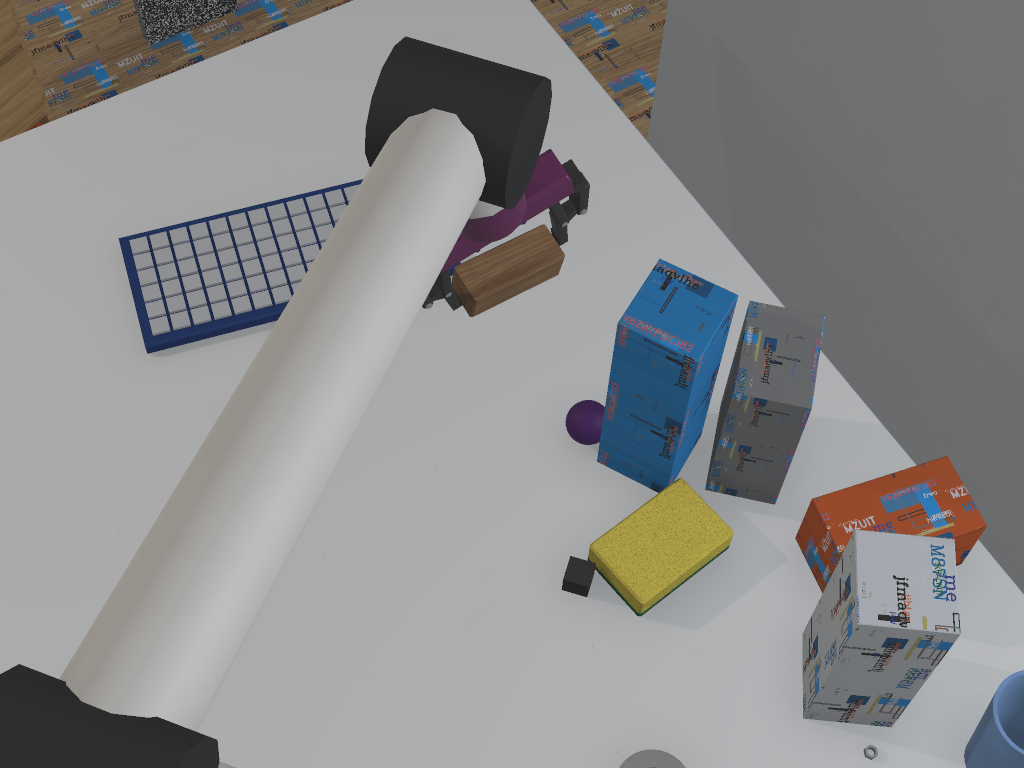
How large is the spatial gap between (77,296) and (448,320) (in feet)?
1.14

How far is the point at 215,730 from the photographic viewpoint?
3.863 ft

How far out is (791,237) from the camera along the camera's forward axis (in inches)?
75.33

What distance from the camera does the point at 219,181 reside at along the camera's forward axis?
1465mm

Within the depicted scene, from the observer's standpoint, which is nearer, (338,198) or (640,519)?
(640,519)

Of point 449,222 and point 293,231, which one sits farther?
point 293,231

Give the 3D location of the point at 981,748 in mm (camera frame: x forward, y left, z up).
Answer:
(1126, -356, -276)

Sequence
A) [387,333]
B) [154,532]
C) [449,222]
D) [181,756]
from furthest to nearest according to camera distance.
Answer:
[449,222] → [387,333] → [154,532] → [181,756]

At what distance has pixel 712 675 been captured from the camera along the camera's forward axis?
1211mm

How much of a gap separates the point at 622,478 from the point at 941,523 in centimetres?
27.2

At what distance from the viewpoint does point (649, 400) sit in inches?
46.64

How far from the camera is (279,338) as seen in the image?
0.67 metres

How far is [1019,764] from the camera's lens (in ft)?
3.57

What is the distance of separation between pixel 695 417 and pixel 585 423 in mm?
104

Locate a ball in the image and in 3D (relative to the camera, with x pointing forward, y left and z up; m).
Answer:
(585, 422), at (1.289, -0.064, -0.033)

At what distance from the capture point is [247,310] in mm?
1367

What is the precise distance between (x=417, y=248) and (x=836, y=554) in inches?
23.91

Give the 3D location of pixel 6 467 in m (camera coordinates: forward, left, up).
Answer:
(1.295, 0.440, -0.073)
